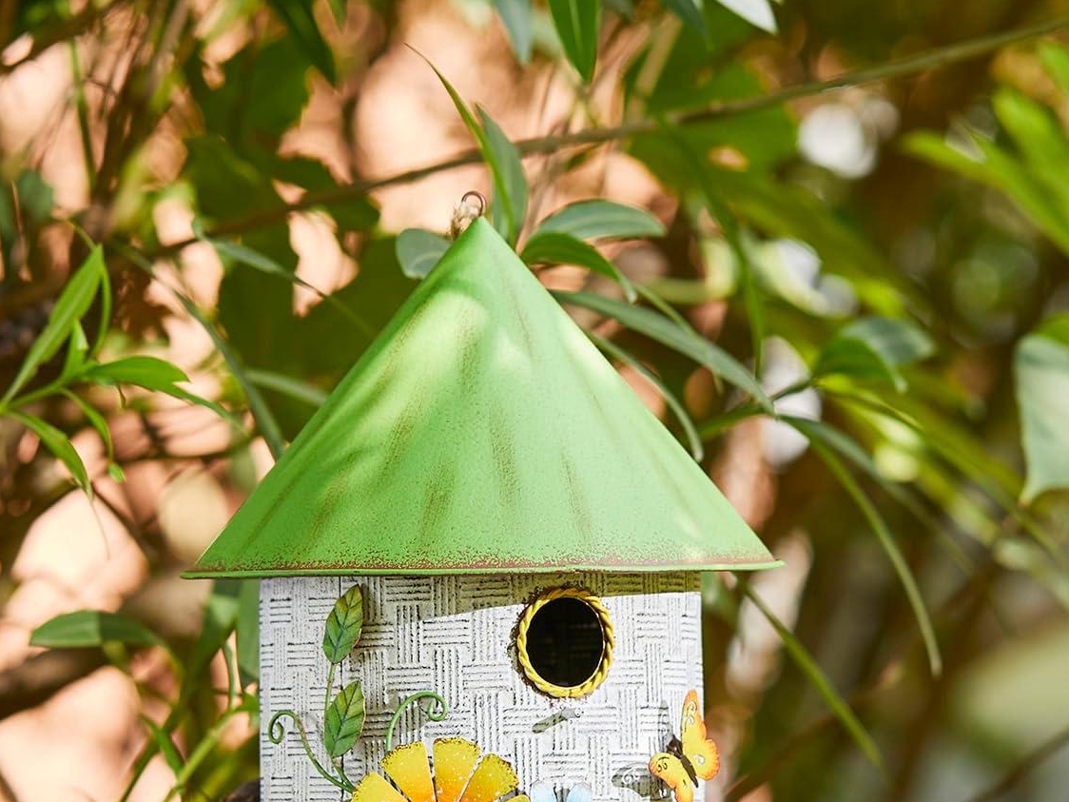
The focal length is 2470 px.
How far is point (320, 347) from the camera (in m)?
1.253
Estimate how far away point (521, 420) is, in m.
0.880
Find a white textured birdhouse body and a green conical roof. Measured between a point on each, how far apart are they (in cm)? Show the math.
White textured birdhouse body: pixel (504, 731), depth ≈ 87.3 cm
Green conical roof: pixel (484, 452), depth ≈ 87.1 cm
Gap in the image plane ≈ 9.8 cm
Depth gap = 87.3 - 87.1 = 0.2 cm
Distance = √(gap in the image plane² + depth gap²) = √(9.8² + 0.2²) = 9.8 cm
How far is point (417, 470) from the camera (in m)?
0.870
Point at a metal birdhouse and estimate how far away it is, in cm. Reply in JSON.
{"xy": [479, 649], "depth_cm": 87.5}
